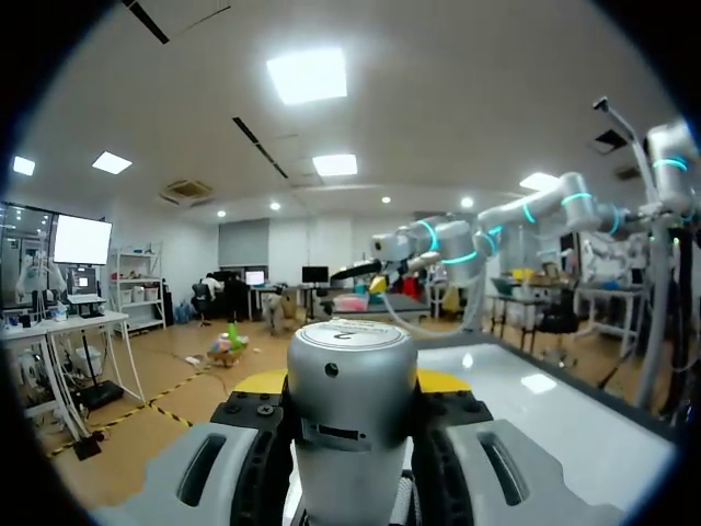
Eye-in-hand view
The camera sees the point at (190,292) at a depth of 4.262 m.
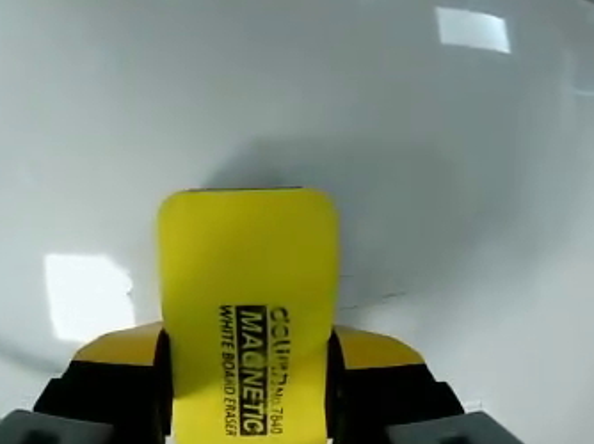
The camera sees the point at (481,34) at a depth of 0.139 m.
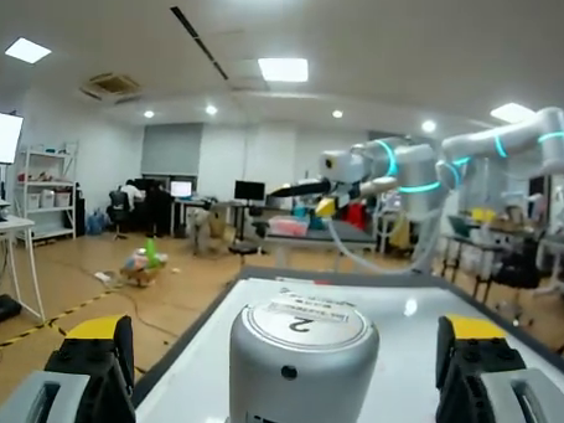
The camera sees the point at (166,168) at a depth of 4.967 m.
